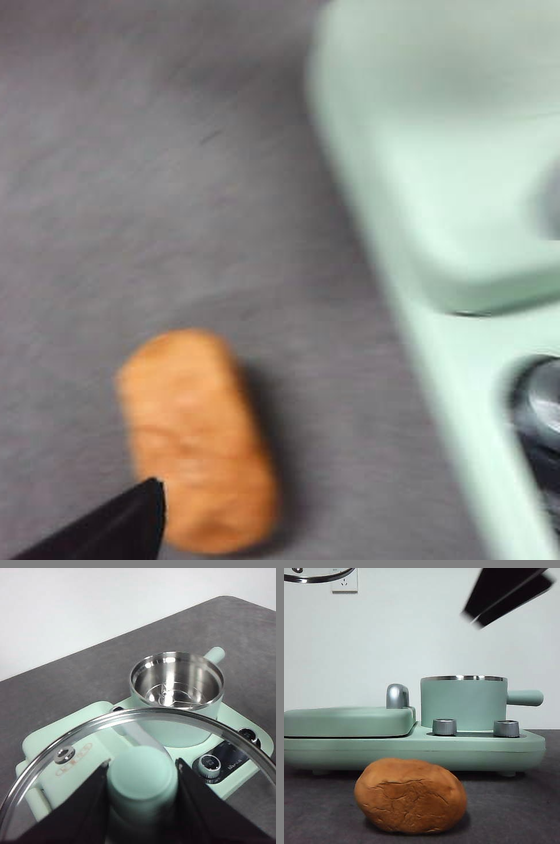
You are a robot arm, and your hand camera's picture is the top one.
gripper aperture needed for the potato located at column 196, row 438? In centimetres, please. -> 5.1
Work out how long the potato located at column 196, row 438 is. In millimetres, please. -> 97
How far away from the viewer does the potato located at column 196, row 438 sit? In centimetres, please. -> 26.2
